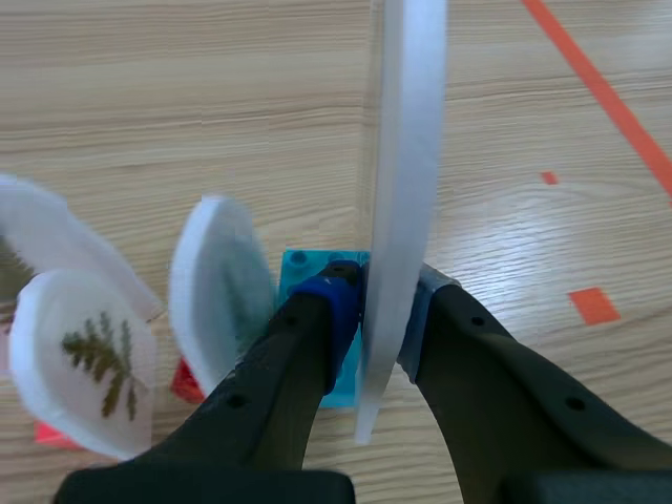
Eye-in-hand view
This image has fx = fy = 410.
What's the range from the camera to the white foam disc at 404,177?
7.8 centimeters
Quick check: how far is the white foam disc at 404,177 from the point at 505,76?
30.1 centimeters
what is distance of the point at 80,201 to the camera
24.2 centimeters
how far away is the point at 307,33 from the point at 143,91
13.9 centimeters
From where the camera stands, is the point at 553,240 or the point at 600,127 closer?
The point at 553,240
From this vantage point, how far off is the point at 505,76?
32.3 centimeters
